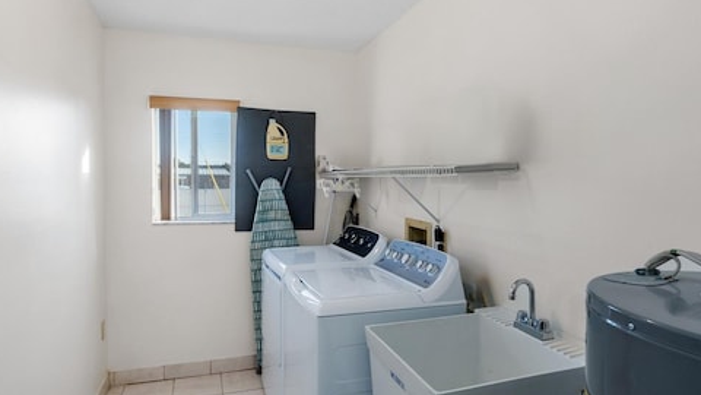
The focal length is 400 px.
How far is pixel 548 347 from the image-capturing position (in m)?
1.31

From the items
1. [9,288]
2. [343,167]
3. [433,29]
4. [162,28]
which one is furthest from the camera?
[343,167]

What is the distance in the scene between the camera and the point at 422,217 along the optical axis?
2230mm

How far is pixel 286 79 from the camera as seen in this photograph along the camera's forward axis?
2943 mm

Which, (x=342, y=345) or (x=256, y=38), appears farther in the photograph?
(x=256, y=38)

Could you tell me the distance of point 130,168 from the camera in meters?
2.62

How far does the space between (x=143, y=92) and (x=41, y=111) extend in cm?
120

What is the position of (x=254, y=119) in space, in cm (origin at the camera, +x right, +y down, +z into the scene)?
(-69, -56, 284)

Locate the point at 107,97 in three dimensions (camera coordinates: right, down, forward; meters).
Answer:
(-1.60, -0.66, 2.54)

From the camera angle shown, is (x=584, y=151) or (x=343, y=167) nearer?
(x=584, y=151)

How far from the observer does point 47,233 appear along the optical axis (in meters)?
1.58

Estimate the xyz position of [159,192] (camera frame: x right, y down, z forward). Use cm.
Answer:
(-136, -4, 279)

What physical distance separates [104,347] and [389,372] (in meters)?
2.19

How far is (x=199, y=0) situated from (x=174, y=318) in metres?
2.06

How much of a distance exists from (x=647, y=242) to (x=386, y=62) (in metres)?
1.91

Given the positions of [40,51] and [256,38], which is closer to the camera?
[40,51]

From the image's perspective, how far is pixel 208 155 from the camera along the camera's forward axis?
9.55 ft

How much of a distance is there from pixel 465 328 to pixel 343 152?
5.91 feet

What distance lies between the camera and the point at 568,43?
135 centimetres

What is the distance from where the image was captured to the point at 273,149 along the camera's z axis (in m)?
2.90

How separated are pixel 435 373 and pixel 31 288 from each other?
1.52m

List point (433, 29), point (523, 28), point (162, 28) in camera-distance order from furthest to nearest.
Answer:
point (162, 28)
point (433, 29)
point (523, 28)

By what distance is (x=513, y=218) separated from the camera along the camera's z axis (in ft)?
5.29
